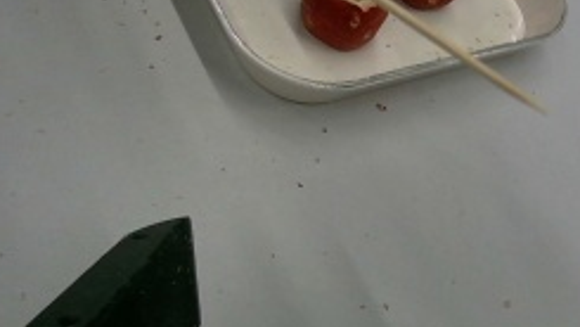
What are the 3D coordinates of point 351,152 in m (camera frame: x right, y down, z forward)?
(0.021, -0.003, 0.171)

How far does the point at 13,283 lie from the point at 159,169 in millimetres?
46

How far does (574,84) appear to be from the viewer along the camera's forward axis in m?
0.217

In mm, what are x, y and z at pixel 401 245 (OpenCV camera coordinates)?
(35, 26, 159)

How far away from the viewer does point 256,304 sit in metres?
0.140

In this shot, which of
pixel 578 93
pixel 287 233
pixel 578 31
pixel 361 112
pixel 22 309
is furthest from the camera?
pixel 578 31

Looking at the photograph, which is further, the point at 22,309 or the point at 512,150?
the point at 512,150

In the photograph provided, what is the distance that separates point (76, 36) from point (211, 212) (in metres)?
0.069

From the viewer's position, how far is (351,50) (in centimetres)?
18.9

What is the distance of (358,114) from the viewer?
18.0cm

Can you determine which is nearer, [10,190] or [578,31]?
[10,190]

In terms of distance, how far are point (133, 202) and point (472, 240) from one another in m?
0.106

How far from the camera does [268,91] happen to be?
0.574ft

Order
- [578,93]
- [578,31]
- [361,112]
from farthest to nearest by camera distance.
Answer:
[578,31]
[578,93]
[361,112]

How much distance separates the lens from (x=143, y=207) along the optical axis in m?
0.146

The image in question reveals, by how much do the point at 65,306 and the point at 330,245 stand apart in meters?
0.095

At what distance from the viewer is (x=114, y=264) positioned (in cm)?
7.9

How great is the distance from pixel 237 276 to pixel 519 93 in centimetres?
13.3

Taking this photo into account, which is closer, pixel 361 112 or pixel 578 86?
pixel 361 112

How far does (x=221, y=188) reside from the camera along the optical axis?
154 mm

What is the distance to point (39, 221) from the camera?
0.453 feet

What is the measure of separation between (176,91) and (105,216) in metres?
0.046

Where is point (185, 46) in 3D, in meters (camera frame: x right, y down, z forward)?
(-0.033, -0.038, 0.176)
